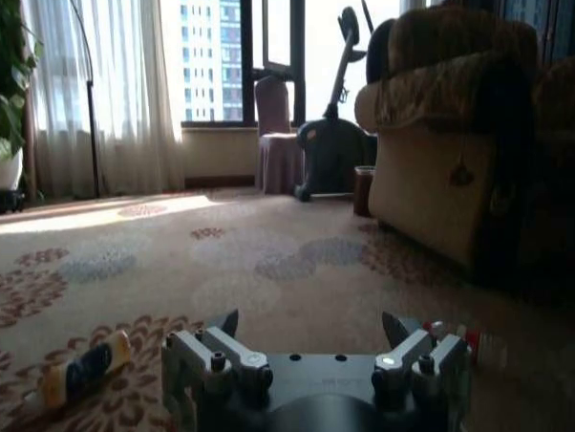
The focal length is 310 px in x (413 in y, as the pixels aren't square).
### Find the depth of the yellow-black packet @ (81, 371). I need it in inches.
28.3

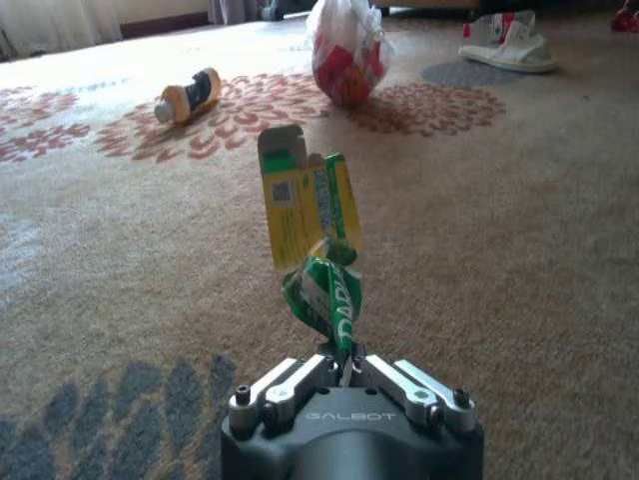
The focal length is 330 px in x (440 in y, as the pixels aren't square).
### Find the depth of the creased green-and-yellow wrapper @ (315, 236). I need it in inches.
9.7

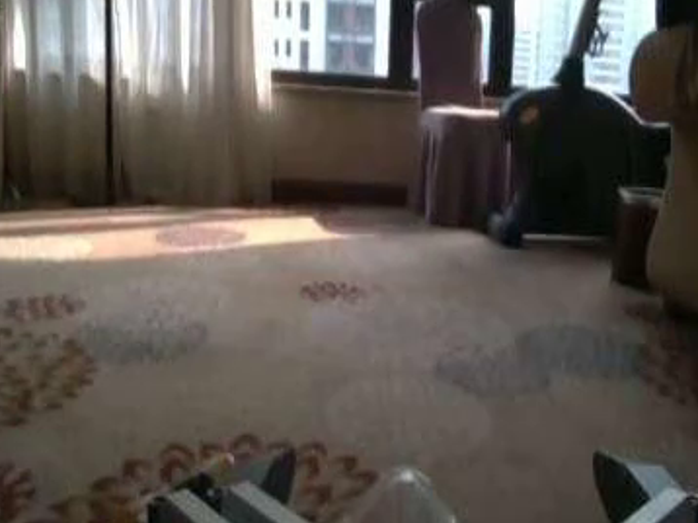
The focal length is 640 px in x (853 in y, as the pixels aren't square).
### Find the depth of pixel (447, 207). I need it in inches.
118.9

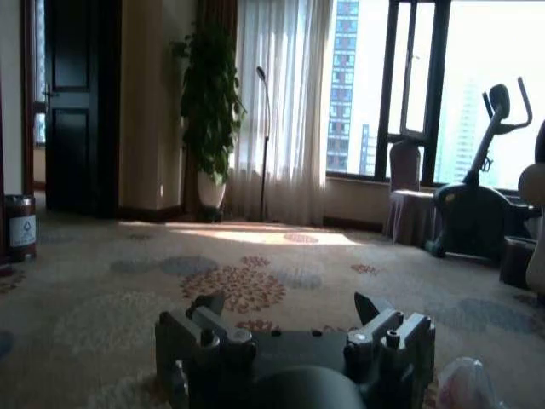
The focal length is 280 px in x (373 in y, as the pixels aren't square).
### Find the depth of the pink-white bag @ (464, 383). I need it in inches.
26.2

